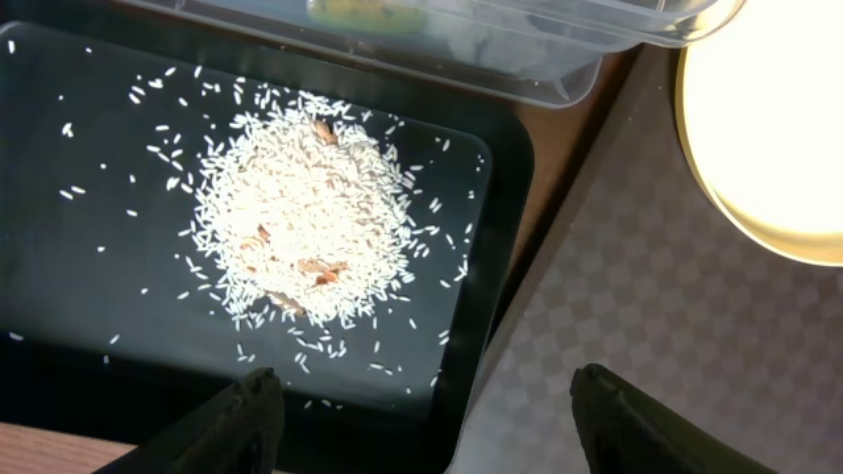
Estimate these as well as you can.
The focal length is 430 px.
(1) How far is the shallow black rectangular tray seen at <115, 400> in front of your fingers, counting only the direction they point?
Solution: It's 8.9 cm.
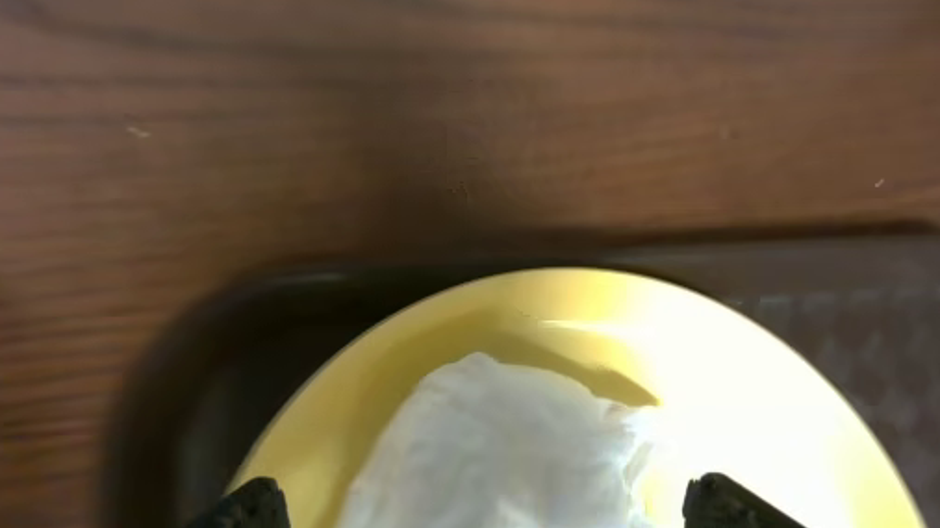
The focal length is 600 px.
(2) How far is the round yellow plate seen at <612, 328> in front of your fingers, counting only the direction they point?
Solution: It's 7.9 cm.
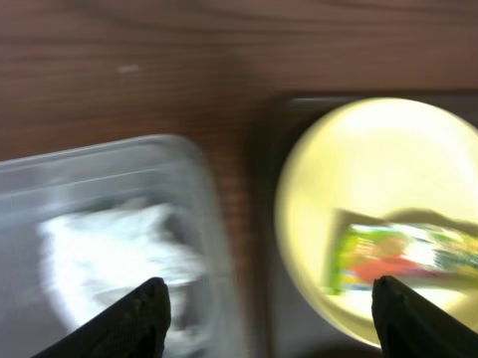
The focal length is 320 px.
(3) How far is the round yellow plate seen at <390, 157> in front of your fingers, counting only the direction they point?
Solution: It's 17.5 cm.
